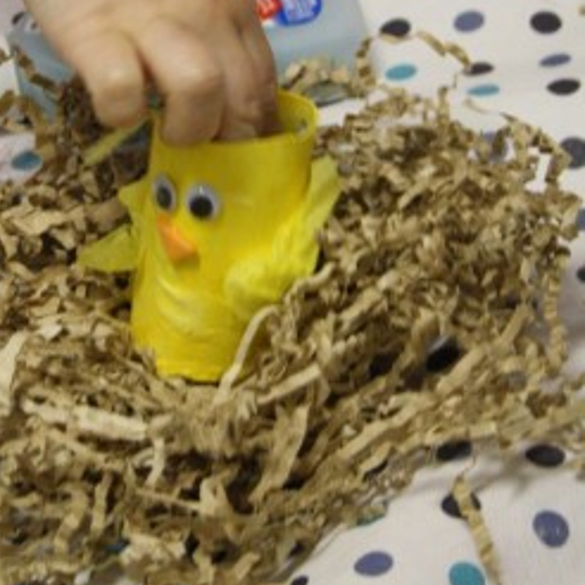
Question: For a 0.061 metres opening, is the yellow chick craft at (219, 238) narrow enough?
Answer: yes

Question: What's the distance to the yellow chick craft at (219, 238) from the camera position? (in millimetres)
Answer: Depth: 745 millimetres.

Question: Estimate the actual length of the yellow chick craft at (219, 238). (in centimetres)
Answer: around 7.5 centimetres

